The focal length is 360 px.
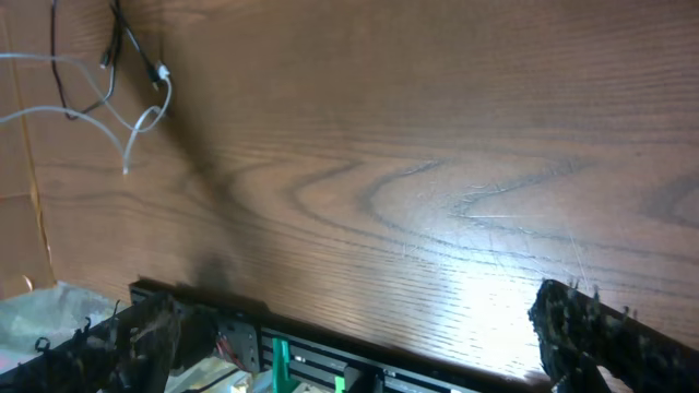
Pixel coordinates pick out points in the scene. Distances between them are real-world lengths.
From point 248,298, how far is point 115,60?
42.2cm

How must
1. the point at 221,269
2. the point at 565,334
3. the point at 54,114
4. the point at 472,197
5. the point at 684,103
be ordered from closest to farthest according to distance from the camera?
the point at 565,334 < the point at 684,103 < the point at 472,197 < the point at 221,269 < the point at 54,114

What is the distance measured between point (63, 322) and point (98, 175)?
0.46 metres

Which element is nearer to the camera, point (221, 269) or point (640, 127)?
point (640, 127)

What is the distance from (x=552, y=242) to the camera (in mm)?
287

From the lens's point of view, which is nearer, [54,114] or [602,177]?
[602,177]

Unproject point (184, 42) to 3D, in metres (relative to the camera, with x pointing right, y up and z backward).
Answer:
(-0.213, 0.200, -0.462)

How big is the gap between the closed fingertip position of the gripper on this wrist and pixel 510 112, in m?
0.26

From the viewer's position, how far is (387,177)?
350mm

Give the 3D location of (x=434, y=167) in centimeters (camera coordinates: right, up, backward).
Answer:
(8.1, 2.5, -32.5)

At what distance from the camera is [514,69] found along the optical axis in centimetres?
28.0

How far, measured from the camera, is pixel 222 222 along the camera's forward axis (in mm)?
482

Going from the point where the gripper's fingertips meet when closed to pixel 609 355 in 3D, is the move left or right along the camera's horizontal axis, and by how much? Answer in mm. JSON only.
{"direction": "right", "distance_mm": 51}

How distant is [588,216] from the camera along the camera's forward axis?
10.69 inches

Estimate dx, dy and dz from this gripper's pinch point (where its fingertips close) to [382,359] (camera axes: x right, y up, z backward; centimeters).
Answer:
(3.9, -14.1, -28.0)

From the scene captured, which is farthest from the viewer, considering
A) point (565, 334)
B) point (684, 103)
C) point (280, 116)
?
point (280, 116)

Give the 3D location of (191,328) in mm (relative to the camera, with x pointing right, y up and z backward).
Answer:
(-203, -175, -463)

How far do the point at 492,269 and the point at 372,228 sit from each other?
120 millimetres

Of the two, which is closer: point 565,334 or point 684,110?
point 565,334

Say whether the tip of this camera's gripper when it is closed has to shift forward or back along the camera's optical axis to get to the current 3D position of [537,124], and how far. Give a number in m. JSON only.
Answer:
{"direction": "forward", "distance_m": 0.183}

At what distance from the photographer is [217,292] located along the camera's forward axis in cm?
51.3

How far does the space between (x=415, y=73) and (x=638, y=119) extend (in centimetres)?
17.0

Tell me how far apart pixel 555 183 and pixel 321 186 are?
0.22 metres

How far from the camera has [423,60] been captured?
314mm

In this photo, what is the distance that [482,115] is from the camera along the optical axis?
0.30 m

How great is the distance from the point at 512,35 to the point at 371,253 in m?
0.23

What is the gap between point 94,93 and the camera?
591 mm
